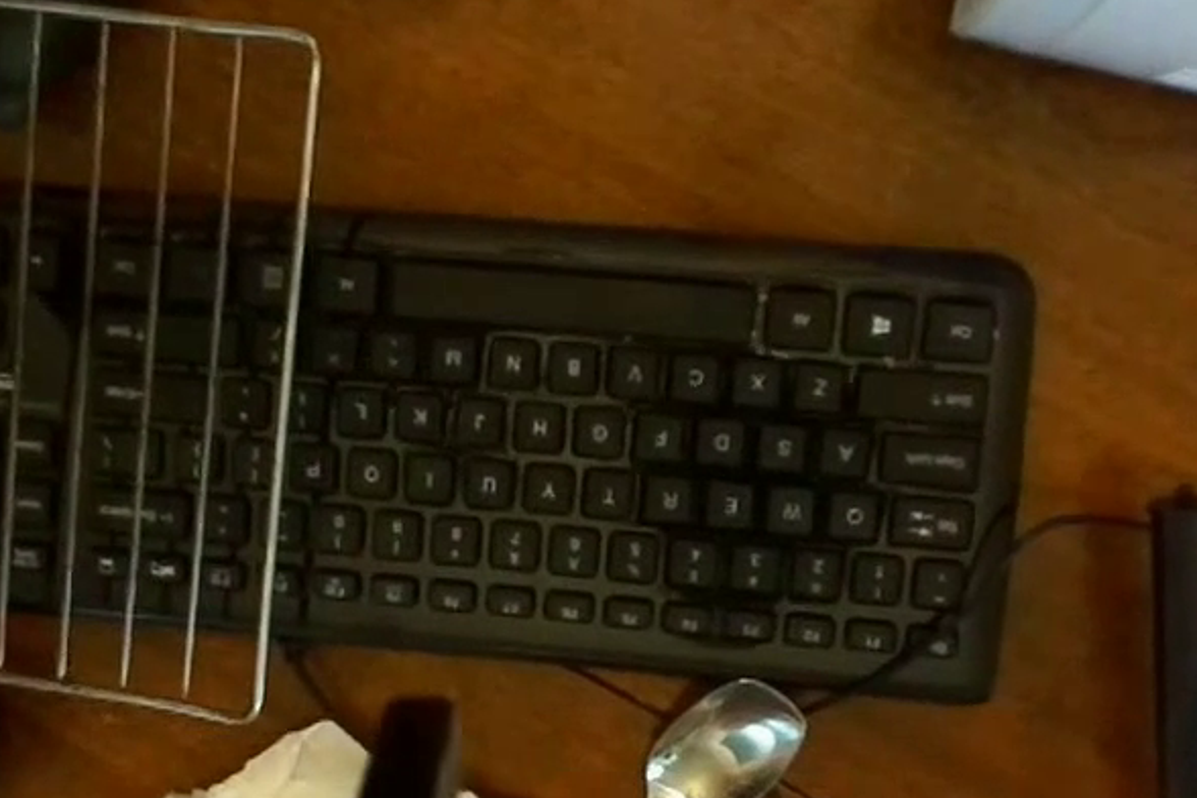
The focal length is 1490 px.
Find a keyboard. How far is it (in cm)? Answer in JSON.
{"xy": [654, 442], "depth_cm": 45.5}
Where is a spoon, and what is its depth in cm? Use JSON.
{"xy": [727, 748], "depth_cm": 45.9}
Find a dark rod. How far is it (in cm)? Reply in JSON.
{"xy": [1179, 514], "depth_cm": 41.3}
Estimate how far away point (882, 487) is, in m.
0.453
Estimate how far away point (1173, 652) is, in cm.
42.4
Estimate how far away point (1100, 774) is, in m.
0.478
